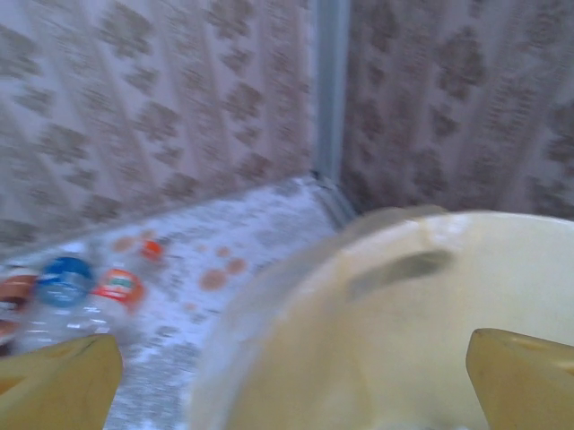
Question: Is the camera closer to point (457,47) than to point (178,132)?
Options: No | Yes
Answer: Yes

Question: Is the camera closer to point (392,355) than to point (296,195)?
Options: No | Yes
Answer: Yes

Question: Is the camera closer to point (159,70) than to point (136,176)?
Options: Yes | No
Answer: Yes

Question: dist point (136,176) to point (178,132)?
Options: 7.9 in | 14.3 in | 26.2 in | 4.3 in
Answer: 4.3 in

